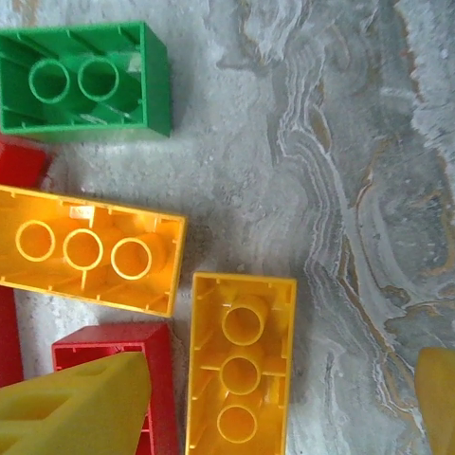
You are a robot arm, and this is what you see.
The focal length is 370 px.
With y pointing up, when moving the mouse from the green lego at <82, 82> to the rectangular red block at <93, 341>, is the vertical offset negative or positive?
Negative

To open up the sideways distance to the rectangular red block at <93, 341>, should the arm shift right or left as seen by the wrist camera?
Right

Cropping away the half of the image with the rectangular red block at <93, 341>, which half would be kept, right or left?
Right

If paint floods the photo upward from the bottom, does the rectangular red block at <93, 341> stay clear of it longer than the green lego at <82, 82>?
No

